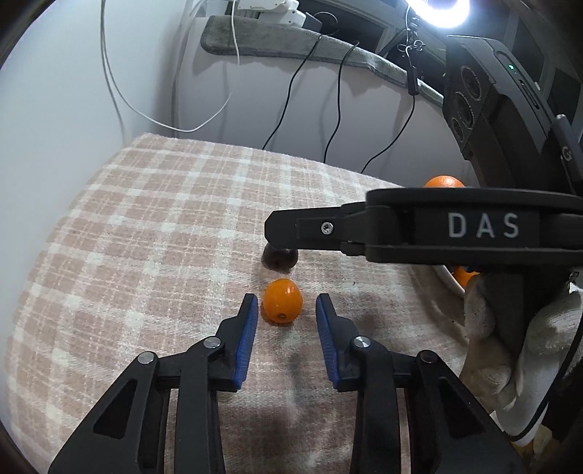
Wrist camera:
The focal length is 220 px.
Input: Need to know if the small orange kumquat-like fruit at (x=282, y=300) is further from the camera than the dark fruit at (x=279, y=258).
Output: No
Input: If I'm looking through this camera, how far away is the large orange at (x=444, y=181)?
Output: 182mm
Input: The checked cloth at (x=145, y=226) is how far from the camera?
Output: 151mm
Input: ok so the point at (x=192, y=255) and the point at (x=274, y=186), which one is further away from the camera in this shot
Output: The point at (x=274, y=186)
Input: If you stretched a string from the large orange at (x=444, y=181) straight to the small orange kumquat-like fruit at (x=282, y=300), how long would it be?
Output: 198mm
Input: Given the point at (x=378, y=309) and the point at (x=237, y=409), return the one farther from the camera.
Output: The point at (x=378, y=309)
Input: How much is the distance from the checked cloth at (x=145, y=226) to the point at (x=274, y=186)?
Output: 133mm
